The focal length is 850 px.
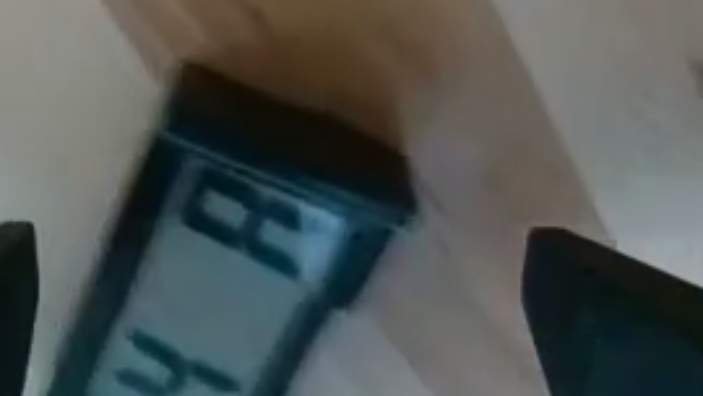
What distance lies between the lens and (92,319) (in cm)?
11.6

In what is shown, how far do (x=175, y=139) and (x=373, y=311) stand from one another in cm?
4.5

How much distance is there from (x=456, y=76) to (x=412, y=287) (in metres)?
0.033

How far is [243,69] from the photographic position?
0.113 metres

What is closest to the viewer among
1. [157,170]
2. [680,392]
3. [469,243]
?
[680,392]

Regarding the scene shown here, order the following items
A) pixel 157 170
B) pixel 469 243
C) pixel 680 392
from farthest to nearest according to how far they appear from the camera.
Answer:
1. pixel 469 243
2. pixel 157 170
3. pixel 680 392

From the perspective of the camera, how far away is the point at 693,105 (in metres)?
0.117

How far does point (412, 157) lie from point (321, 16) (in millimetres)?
24

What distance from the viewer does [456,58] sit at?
11.4 centimetres

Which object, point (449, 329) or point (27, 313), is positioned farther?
point (449, 329)

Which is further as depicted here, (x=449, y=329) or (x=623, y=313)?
(x=449, y=329)

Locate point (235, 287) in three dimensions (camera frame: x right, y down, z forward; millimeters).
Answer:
(-16, 12, 113)

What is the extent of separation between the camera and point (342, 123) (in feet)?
0.384

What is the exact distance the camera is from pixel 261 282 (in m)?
0.113

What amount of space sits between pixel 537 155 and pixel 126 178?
0.058m

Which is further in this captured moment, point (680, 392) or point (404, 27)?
point (404, 27)

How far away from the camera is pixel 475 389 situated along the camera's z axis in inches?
5.40

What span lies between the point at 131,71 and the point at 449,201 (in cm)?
4.8

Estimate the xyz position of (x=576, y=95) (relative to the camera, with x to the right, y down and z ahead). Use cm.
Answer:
(2.9, -1.4, 11.6)

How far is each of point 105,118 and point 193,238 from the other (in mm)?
23

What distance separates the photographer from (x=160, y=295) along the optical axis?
114 millimetres

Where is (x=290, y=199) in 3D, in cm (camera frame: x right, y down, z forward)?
(-0.8, 0.0, 10.6)

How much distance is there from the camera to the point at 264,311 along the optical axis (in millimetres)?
115
